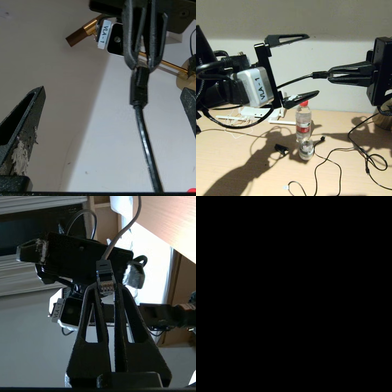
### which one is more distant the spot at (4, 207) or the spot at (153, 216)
The spot at (4, 207).

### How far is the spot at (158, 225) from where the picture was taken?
75 cm.

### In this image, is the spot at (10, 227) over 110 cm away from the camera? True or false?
True.

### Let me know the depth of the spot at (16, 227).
255 cm.

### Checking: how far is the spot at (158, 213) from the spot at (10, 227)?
244 cm.

